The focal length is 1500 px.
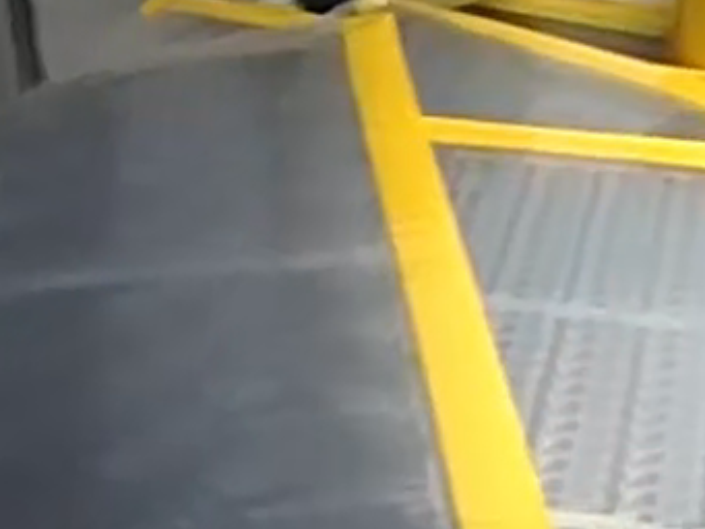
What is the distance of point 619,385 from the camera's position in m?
0.510

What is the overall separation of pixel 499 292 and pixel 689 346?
0.076 m

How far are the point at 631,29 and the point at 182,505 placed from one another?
427mm

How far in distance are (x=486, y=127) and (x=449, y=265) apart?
132 mm

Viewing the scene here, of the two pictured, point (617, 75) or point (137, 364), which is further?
point (617, 75)

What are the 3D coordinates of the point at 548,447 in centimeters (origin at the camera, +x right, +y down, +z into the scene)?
(6.3, 5.9, 48.3)

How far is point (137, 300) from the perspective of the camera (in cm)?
56.1

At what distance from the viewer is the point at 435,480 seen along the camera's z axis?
1.516ft

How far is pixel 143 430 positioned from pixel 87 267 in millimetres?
110

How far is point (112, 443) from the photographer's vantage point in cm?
49.2

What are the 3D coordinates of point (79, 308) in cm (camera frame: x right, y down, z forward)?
(-10.0, 1.6, 56.2)

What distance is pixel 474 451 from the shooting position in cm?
46.8

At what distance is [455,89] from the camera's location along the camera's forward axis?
72.3 cm

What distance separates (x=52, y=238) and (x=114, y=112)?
0.115 metres

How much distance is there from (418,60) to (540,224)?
0.154 metres

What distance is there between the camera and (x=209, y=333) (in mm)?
539

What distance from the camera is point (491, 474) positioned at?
45.9 cm

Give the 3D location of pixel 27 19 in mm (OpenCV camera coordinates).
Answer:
(-234, -177, 1097)

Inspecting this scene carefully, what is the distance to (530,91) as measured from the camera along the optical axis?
716 millimetres

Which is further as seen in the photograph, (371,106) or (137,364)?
(371,106)
